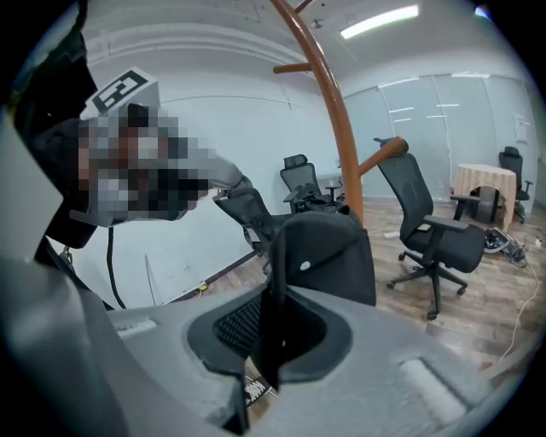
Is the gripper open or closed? I can't tell for sure from this view whether the gripper is open or closed.
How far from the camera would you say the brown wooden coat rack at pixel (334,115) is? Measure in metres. 0.16m
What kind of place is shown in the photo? An office room with a wood-look floor
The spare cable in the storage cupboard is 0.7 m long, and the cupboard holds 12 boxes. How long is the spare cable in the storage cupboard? The spare cable is 0.7 m long.
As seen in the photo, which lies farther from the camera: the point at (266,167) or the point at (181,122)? the point at (266,167)
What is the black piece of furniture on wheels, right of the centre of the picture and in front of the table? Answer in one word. Chair
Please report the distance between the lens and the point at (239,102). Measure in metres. 1.33m
